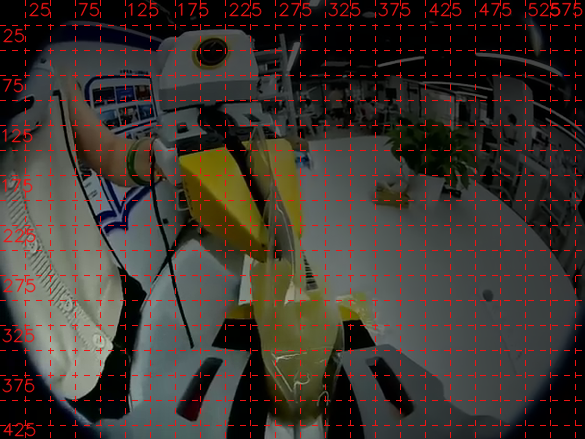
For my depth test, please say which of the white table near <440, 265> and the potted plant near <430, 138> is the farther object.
That's the potted plant.
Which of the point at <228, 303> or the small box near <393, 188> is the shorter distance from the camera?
The point at <228, 303> is closer to the camera.
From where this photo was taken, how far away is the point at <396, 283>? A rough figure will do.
383 millimetres.
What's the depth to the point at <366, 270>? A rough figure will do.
It's about 438 millimetres away.
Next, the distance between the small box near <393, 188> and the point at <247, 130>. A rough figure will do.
Approximately 647 millimetres.
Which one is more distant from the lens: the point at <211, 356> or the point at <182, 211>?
The point at <182, 211> is farther.
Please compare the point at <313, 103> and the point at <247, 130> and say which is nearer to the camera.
It's the point at <247, 130>.
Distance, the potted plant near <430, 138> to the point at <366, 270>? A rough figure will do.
Best guess: 461 millimetres.
